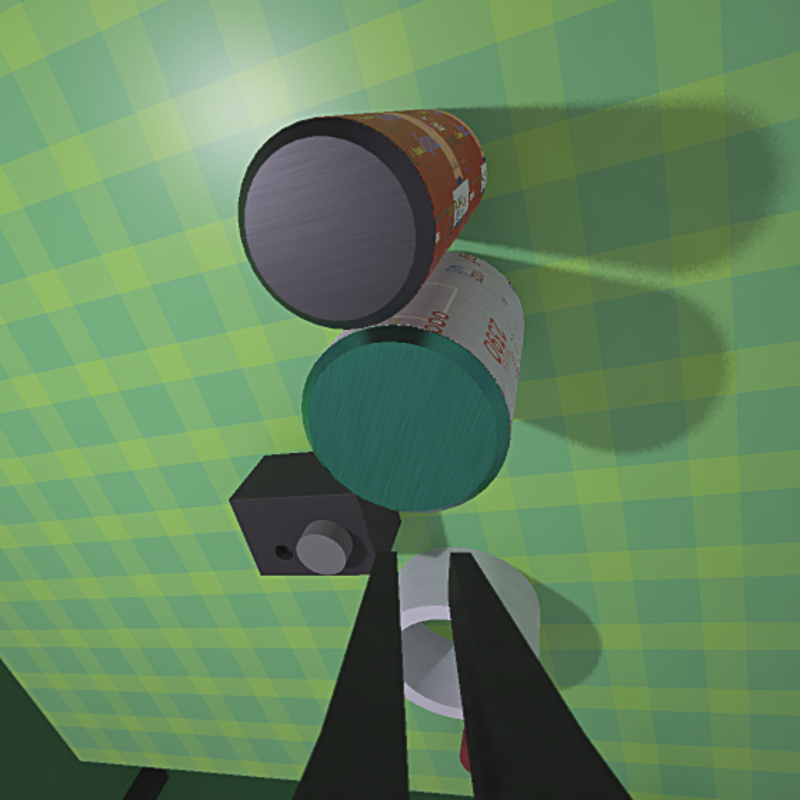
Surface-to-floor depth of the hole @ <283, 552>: 7mm
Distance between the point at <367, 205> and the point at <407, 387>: 65mm
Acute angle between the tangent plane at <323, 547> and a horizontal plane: 0 deg
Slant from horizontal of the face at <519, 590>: 90 deg
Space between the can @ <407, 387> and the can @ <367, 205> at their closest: 8mm
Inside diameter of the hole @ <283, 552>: 11mm
